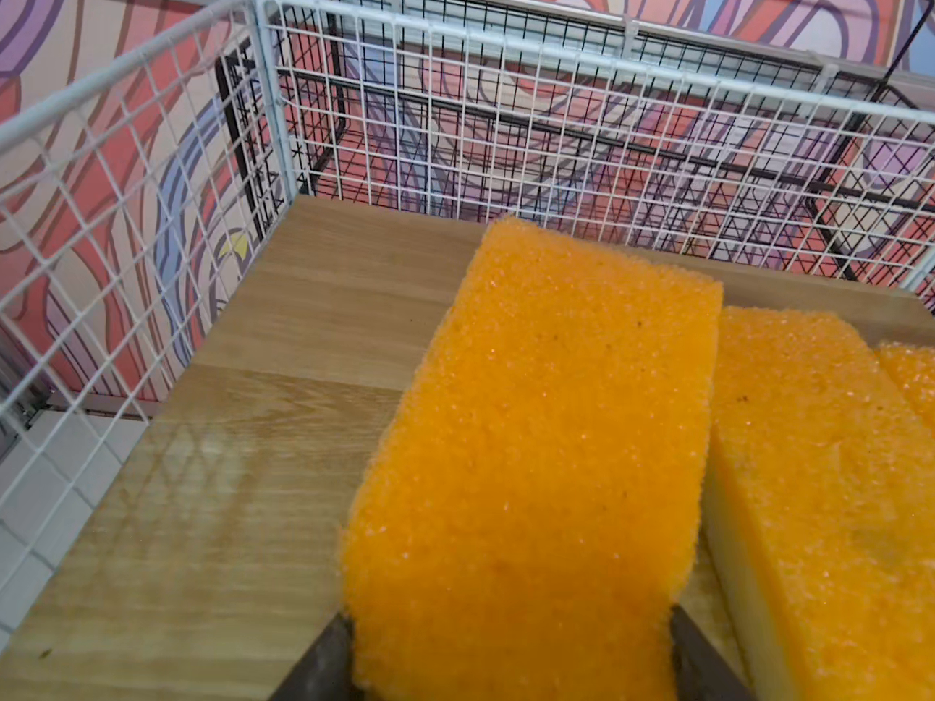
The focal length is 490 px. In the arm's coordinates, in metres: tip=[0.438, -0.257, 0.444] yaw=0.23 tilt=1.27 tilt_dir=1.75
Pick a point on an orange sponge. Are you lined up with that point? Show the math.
Orange sponge: pixel (531, 439)
Spot straight below the gripper: (504, 635)
Error right in the image ≈ 0.001 m
Error up in the image ≈ 0.027 m
Image right, in the arm's axes = (cos(yaw), sin(yaw)) = (cos(0.23), sin(0.23)) = (0.974, 0.228)
Image up, in the arm's axes = (-sin(yaw), cos(yaw)) = (-0.228, 0.974)
Move = error right × image right + error up × image up = 0.001 × (0.974, 0.228) + 0.027 × (-0.228, 0.974) = (-0.005, 0.027) m
New position = tip + move = (0.438, -0.257) + (-0.005, 0.027) = (0.433, -0.230) m
Length of the move = √((-0.005)² + 0.027²) = 0.027 m
Lined up (within 0.02 m)? 0.027 ≥ 0.02, so no
